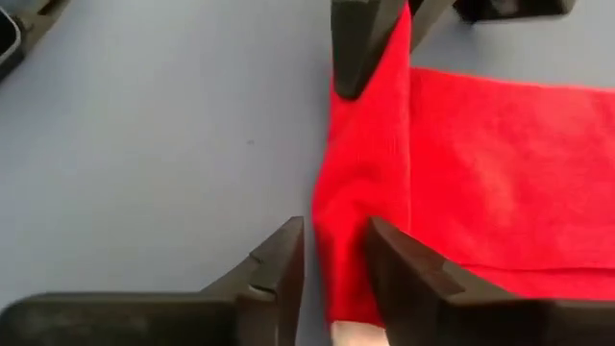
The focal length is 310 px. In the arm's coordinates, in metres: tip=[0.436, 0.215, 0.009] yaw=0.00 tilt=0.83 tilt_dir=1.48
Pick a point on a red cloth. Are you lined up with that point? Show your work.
Red cloth: at (498, 148)
Where the gripper would land if lowered straight down: (338, 226)
Offset right in the image ≈ 0.078 m
Offset up in the image ≈ 0.042 m
Image right, in the arm's axes = (cos(yaw), sin(yaw)) = (cos(0.00), sin(0.00)) = (1.000, 0.000)
Image up, in the arm's axes = (-sin(yaw), cos(yaw)) = (0.000, 1.000)
Move = offset right × image right + offset up × image up = 0.078 × (1.000, 0.000) + 0.042 × (0.000, 1.000) = (0.078, 0.042) m
Target = tip + move = (0.436, 0.215) + (0.078, 0.042) = (0.514, 0.257) m
Length of the move = √(0.078² + 0.042²) = 0.089 m
Lined up (within 0.02 m)? 0.089 ≥ 0.02, so no
